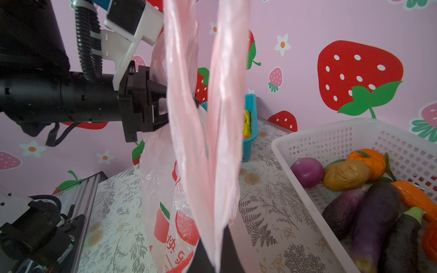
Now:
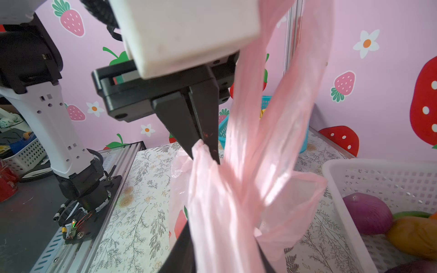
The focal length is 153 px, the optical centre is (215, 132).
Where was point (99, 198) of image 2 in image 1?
[60, 247]
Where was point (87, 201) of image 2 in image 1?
[44, 255]
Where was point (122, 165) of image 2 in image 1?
[81, 202]
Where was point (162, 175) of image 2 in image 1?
[132, 199]
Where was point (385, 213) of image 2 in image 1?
[318, 167]
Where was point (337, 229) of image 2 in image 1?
[293, 192]
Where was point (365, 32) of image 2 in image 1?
[279, 36]
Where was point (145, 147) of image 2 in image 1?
[106, 177]
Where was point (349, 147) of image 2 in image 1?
[291, 126]
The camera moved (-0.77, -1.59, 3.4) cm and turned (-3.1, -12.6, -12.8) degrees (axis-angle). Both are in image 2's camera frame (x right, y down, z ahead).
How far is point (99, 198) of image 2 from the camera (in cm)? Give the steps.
In image 1: (60, 247)
Lens distortion: small, but non-square pixels can throw off triangulation
Estimated depth ≈ 42.9 cm
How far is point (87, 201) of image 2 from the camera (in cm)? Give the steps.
In image 1: (44, 255)
Lens distortion: small, but non-square pixels can throw off triangulation
Estimated depth ≈ 40.9 cm
